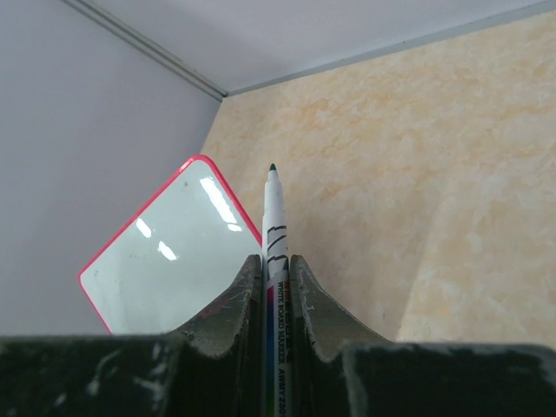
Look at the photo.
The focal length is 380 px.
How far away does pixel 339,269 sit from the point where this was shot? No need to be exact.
Maybe 21 inches.
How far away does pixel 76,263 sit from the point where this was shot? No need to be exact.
Maybe 38 inches.
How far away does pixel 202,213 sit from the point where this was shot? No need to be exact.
Maybe 18 inches.
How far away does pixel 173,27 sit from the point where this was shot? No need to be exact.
Maybe 35 inches.
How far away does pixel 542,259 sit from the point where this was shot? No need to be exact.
Maybe 13 inches.
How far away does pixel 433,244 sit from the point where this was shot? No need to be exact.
Maybe 17 inches.
